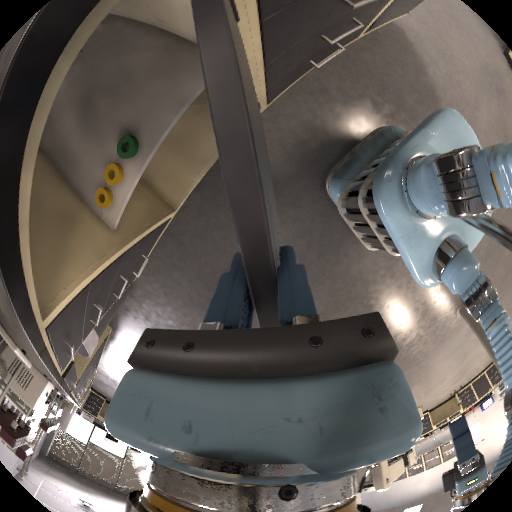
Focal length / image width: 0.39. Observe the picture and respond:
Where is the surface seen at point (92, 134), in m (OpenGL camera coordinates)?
(-0.456, 0.339, -0.341)

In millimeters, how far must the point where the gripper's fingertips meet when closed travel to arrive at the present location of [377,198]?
415

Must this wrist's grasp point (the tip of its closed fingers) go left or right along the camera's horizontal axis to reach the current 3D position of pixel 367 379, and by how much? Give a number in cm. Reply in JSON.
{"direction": "right", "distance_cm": 2.1}

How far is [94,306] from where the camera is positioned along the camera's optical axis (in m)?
0.51

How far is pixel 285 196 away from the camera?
0.88 meters

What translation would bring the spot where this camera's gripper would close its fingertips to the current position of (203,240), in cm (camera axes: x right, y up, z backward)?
(-28.5, 8.8, -86.4)

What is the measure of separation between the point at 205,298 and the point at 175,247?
37.9cm

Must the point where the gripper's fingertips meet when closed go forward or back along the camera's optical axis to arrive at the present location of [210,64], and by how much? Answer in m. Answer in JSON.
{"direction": "back", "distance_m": 0.094}

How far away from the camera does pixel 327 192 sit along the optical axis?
2.681 ft

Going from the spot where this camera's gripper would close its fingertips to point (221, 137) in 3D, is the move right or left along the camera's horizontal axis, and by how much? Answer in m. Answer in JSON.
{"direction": "left", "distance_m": 0.024}

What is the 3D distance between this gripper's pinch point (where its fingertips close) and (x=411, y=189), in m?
0.41

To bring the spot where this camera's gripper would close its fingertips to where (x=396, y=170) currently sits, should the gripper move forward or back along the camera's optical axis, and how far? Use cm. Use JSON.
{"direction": "forward", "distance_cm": 19.9}

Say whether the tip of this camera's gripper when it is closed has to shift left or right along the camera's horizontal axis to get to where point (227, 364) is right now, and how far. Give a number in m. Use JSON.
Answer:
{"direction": "left", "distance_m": 0.017}

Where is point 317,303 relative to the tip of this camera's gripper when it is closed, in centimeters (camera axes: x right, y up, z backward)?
(37.4, -28.9, -101.1)

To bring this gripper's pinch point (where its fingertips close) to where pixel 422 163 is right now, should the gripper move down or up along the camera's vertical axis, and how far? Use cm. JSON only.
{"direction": "up", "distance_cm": 19.4}

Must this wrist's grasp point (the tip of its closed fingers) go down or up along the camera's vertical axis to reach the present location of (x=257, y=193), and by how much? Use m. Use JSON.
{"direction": "up", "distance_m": 0.036}

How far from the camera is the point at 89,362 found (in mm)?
1027

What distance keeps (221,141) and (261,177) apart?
0.03 meters

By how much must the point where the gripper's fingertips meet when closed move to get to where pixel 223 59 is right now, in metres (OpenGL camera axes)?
(-0.023, 0.097, 0.095)

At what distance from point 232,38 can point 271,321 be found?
0.551 ft
